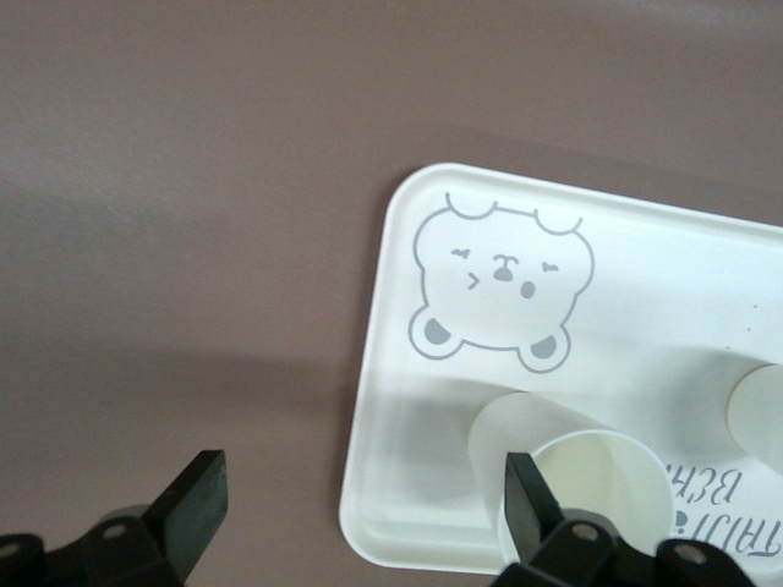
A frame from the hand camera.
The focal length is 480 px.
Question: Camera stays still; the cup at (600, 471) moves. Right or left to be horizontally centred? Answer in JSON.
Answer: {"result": "left"}

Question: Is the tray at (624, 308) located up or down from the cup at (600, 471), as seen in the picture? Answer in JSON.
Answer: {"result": "up"}

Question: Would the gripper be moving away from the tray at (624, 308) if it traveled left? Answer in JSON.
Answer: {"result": true}

